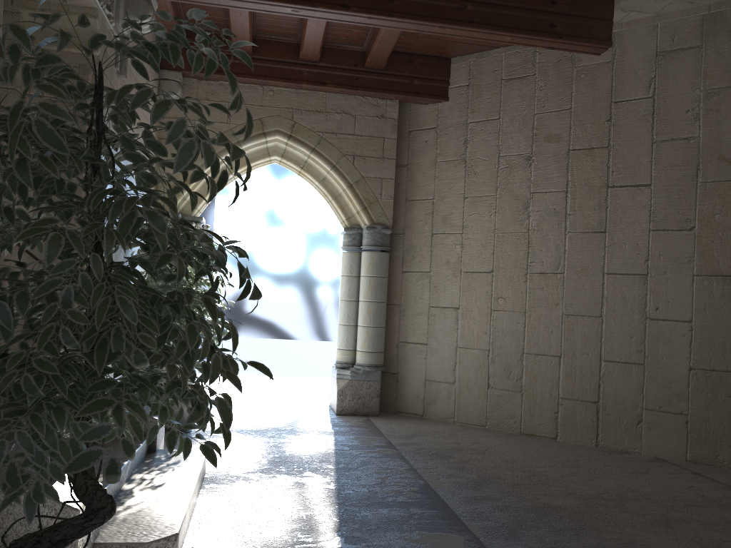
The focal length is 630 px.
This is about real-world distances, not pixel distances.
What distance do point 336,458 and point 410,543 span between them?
1.49m

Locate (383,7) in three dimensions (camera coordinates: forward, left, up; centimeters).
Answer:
(422, -12, 197)

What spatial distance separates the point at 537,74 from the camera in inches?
210

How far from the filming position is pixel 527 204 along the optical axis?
17.5 feet

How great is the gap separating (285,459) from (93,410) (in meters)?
2.99

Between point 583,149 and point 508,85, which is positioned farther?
point 508,85

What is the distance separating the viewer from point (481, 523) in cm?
300

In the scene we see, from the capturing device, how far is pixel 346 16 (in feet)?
13.9

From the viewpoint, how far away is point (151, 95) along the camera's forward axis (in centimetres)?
123

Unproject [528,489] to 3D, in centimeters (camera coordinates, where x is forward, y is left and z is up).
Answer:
(364, -94, -107)

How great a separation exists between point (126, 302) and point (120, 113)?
24.8 inches

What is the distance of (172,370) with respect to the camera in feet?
3.98

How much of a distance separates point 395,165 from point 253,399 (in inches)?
108

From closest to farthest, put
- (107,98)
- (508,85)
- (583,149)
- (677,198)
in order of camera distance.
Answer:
(107,98) < (677,198) < (583,149) < (508,85)

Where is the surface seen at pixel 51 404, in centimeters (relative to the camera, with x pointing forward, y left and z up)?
(119, 59, -19)

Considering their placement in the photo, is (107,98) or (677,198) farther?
(677,198)

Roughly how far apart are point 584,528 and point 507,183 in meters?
3.24

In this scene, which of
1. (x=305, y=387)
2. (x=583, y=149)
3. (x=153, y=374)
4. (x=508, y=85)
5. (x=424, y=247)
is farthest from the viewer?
(x=305, y=387)

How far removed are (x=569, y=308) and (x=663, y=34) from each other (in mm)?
2189

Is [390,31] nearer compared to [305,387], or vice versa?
[390,31]

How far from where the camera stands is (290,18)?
519 centimetres

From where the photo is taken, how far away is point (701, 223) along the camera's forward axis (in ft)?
15.1

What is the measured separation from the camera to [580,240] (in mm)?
5087
